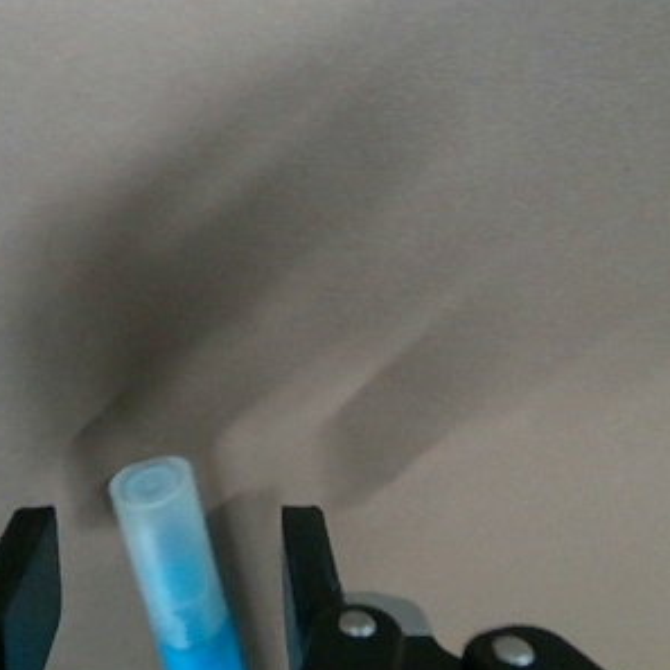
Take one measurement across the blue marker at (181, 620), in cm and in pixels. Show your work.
Physical size: about 1.5 cm
Edges: (153, 628), (227, 608)
Size in the image = sqrt((227 - 153)^2 + (628 - 608)^2) = 77 px
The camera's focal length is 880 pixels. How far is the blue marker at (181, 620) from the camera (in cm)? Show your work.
Depth = focal length * physical size / size in the image = 880 * 1.5 / 77 = 17.1 cm
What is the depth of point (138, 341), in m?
0.16
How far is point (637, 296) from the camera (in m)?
0.16
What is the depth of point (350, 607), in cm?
11.9
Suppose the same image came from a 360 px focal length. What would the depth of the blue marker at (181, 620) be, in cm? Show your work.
Depth = focal length * physical size / size in the image = 360 * 1.5 / 77 = 7.0 cm
